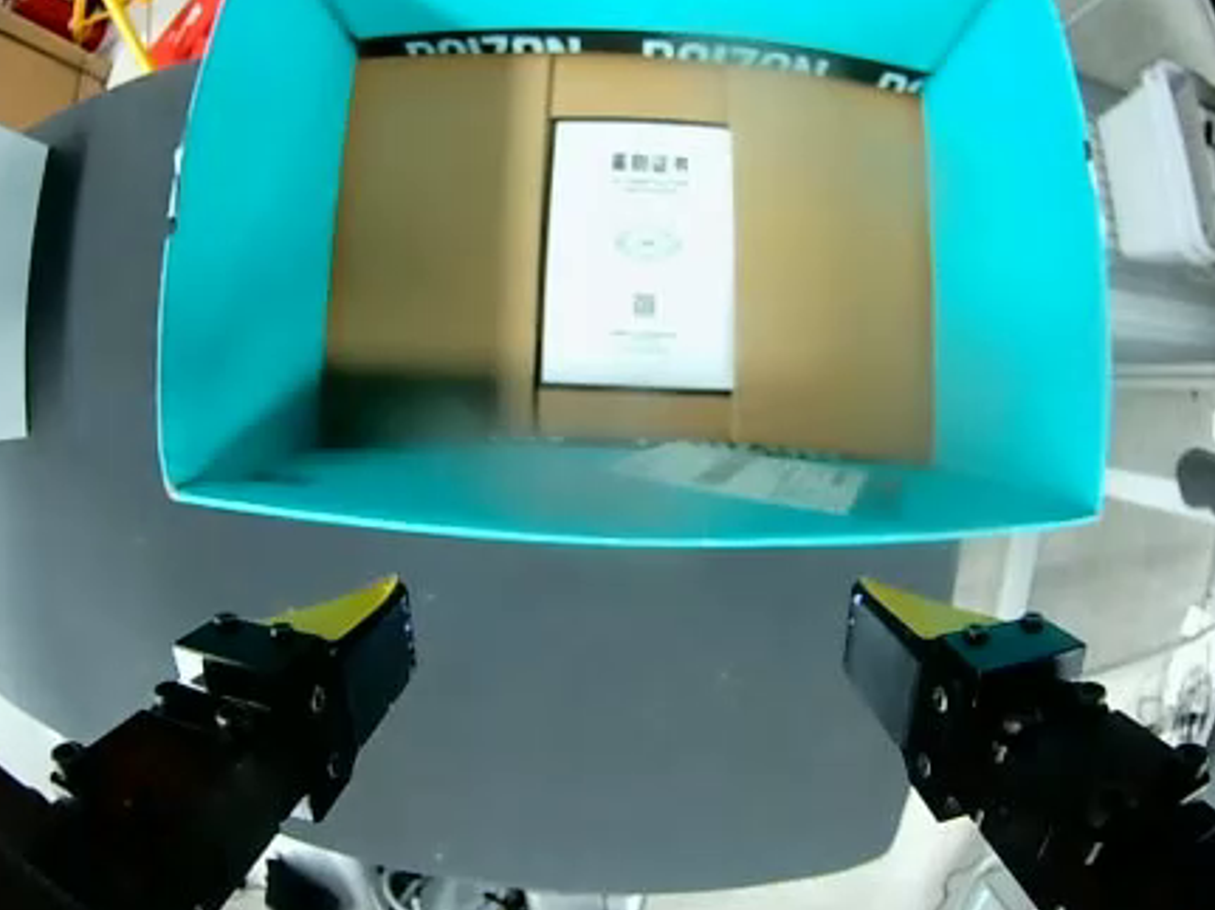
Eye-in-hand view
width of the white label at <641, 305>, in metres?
0.109 m
